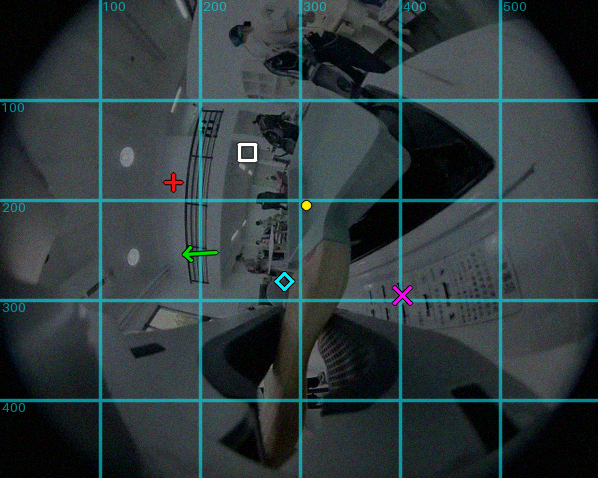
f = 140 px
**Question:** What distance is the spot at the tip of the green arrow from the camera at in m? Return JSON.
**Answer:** {"estimate_m": 4.4}

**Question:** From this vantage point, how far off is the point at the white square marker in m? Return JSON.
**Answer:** {"estimate_m": 4.3}

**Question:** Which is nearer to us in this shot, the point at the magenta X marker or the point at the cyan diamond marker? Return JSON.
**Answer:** {"estimate": "point at the magenta X marker"}

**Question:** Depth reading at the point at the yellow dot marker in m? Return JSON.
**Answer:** {"estimate_m": 0.2}

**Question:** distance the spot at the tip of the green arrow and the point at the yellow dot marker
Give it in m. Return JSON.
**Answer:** {"estimate_m": 6.1}

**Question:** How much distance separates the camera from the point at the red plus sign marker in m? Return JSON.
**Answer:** {"estimate_m": 3.5}

